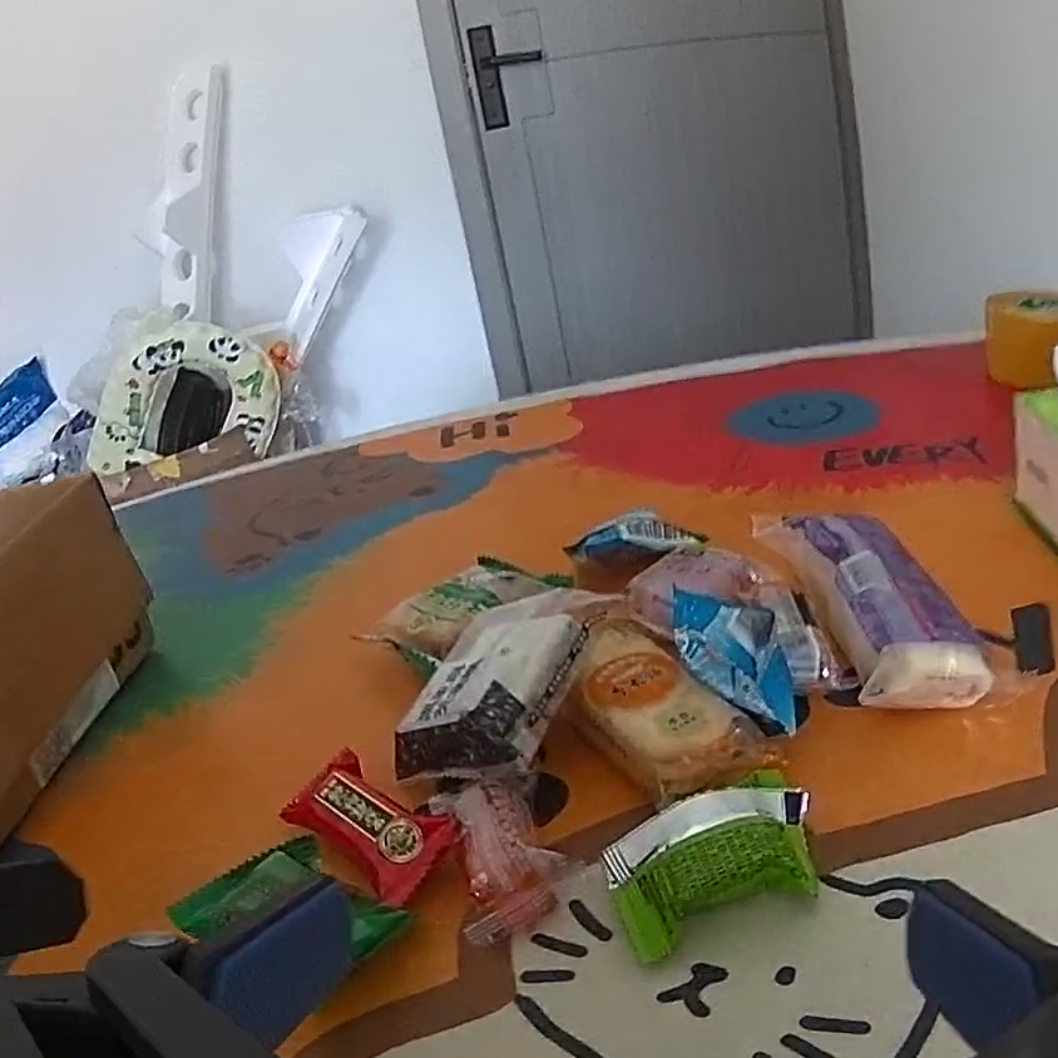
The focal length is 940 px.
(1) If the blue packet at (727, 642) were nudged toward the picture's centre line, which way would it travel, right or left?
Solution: Left.
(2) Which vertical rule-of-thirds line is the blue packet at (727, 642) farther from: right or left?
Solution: Left.
